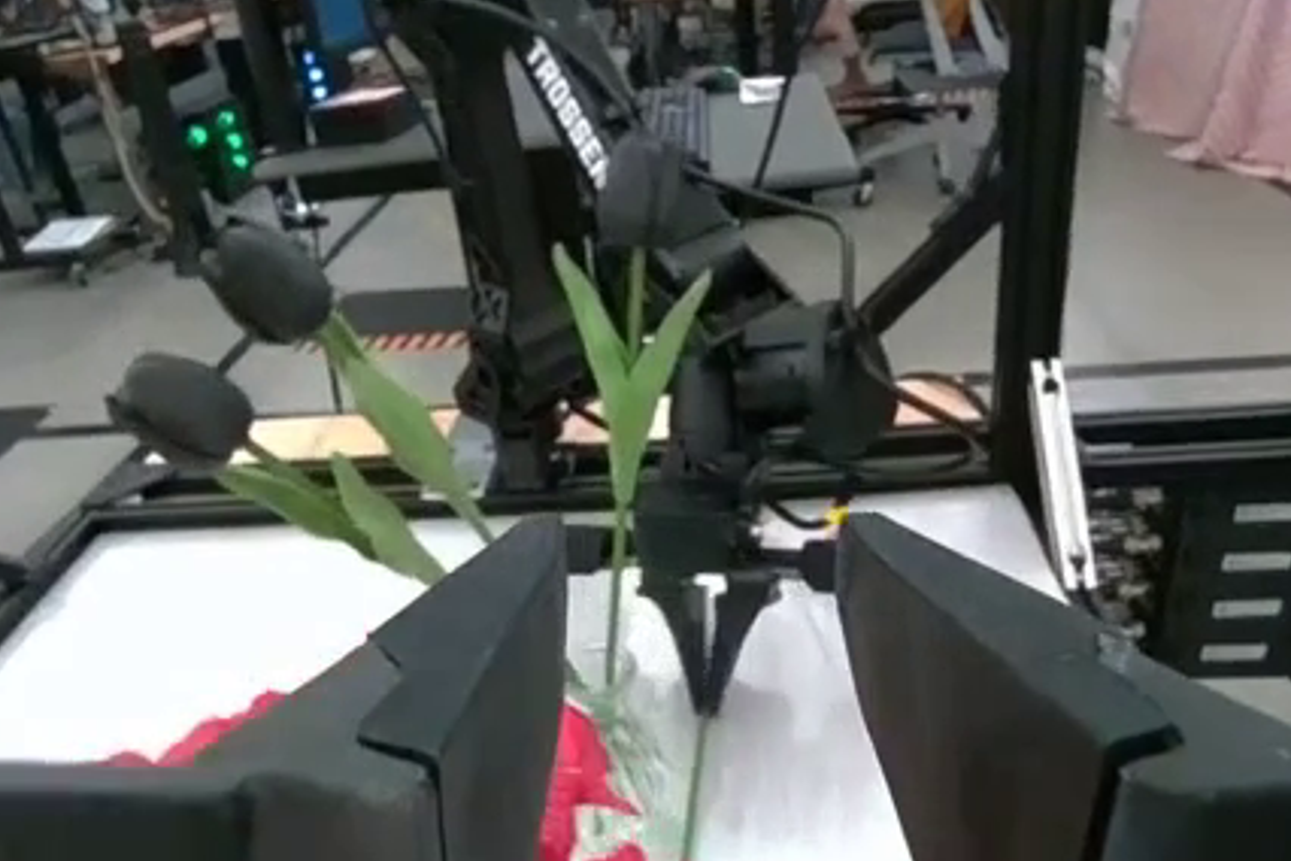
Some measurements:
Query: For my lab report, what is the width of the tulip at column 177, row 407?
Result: 4.3cm.
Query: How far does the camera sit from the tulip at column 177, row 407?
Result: 32.3cm.
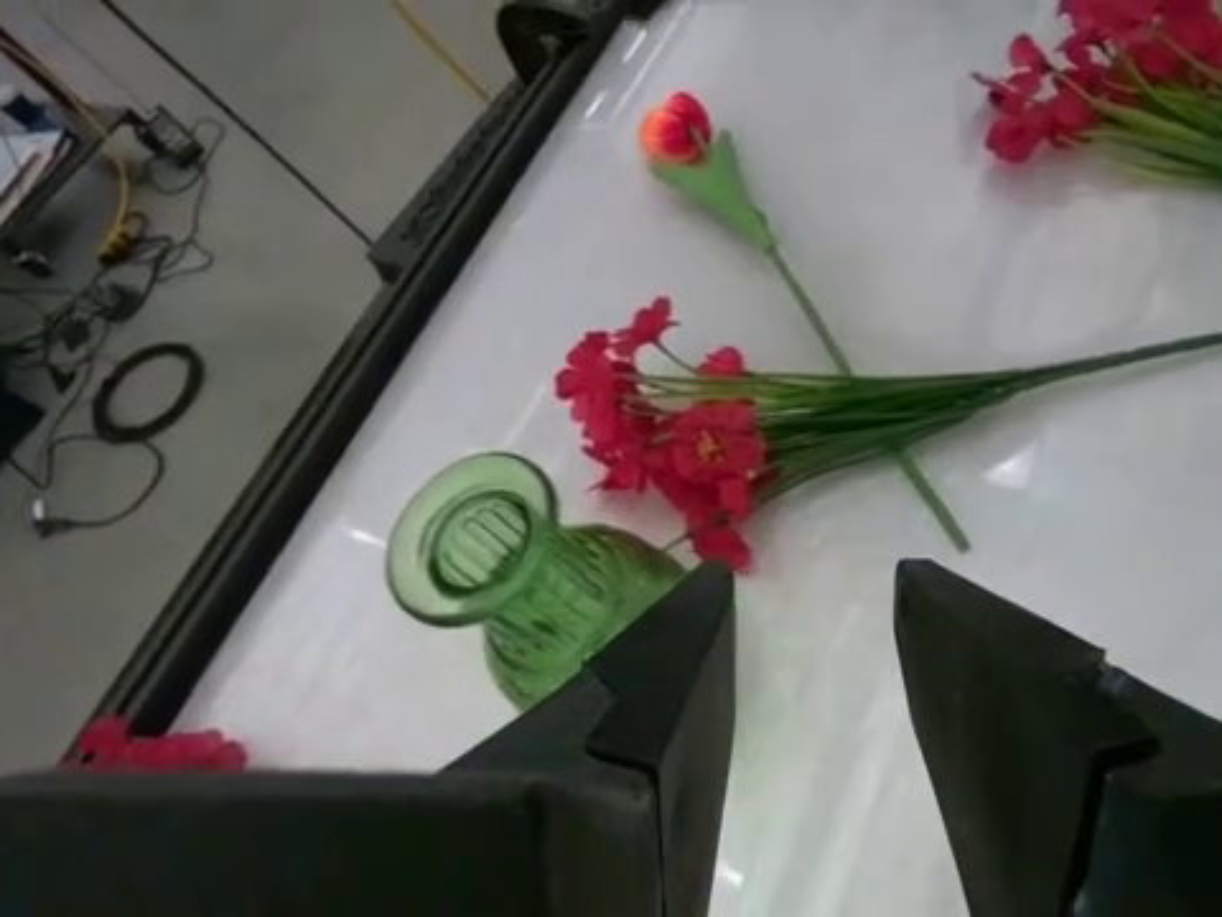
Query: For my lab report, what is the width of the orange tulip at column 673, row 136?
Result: 4.1cm.
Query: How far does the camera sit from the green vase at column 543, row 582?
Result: 22.2cm.
